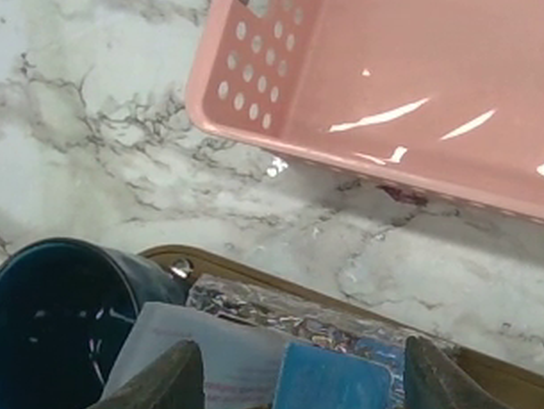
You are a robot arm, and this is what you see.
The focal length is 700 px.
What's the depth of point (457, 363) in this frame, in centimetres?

Around 31.7 centimetres

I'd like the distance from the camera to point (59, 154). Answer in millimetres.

Around 457 millimetres

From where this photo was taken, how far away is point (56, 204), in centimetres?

Around 45.1 centimetres

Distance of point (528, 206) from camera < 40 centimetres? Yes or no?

Yes

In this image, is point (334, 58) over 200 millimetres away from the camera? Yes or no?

Yes

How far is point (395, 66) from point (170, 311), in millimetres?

Around 226 millimetres

